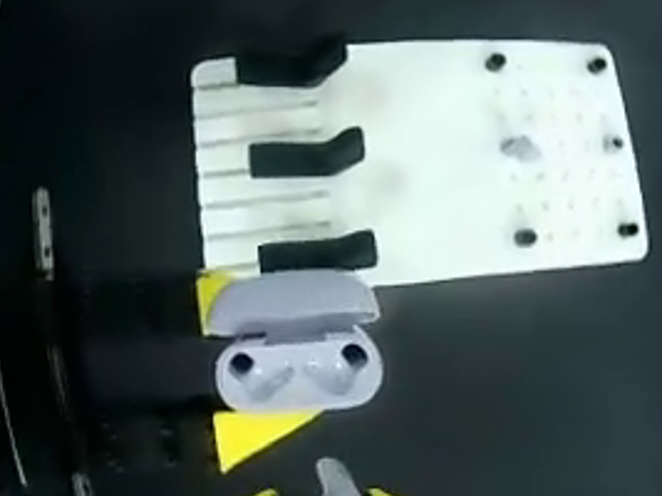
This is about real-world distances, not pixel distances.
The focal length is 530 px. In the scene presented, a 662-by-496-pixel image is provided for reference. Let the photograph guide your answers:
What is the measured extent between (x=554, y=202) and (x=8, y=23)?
1.411ft

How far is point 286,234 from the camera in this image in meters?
0.317

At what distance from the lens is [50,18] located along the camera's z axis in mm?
336

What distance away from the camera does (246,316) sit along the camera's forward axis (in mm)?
146

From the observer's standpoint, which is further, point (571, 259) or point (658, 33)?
point (658, 33)

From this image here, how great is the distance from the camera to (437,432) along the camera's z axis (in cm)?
31.4

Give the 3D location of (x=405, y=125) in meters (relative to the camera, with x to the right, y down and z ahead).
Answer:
(0.046, -0.078, 0.323)

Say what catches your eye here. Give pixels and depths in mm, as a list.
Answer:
- pale lilac-grey earbud case (296, 348): 148 mm

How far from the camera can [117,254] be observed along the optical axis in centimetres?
32.1

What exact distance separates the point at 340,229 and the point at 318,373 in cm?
17.6

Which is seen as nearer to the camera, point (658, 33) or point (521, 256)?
point (521, 256)

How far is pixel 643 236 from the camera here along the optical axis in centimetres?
32.1

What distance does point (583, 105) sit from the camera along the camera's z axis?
0.327 m

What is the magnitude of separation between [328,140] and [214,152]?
0.071m

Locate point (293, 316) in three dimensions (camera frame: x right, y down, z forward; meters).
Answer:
(-0.011, 0.019, 0.147)

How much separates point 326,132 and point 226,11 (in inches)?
4.64

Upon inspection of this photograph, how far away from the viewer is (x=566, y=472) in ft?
1.025
